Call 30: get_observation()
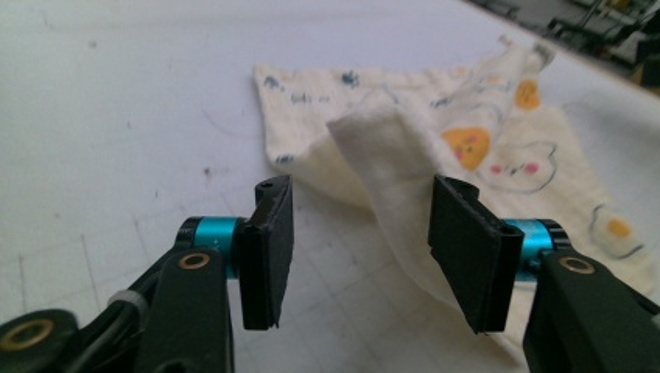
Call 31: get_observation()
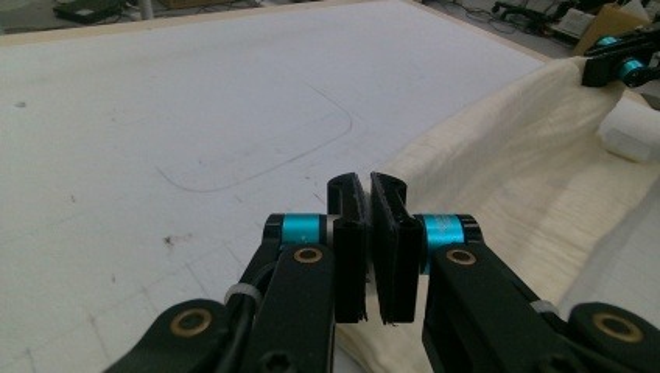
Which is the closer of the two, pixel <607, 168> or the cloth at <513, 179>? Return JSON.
{"value": "cloth at <513, 179>"}
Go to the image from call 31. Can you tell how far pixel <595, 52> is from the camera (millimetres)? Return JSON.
{"value_mm": 255}
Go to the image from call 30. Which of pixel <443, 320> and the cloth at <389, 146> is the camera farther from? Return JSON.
{"value": "pixel <443, 320>"}
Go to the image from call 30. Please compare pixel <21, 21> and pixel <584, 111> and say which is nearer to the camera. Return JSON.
{"value": "pixel <21, 21>"}
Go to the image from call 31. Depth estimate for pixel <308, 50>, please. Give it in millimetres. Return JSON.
{"value_mm": 346}
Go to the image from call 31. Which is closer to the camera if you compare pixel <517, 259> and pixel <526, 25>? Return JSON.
{"value": "pixel <517, 259>"}
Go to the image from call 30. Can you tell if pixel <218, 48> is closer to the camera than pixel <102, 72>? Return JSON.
{"value": false}
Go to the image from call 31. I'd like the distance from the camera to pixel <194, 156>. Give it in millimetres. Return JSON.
{"value_mm": 208}
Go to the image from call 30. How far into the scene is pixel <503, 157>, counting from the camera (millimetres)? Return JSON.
{"value_mm": 241}
